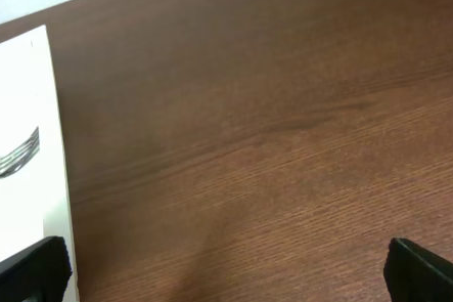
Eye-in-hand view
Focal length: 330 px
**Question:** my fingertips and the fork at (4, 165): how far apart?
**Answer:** 30.2 centimetres

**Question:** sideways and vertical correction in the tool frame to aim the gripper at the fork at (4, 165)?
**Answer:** 21.0 centimetres left, then 8.8 centimetres down

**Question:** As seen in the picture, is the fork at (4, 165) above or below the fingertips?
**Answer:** above

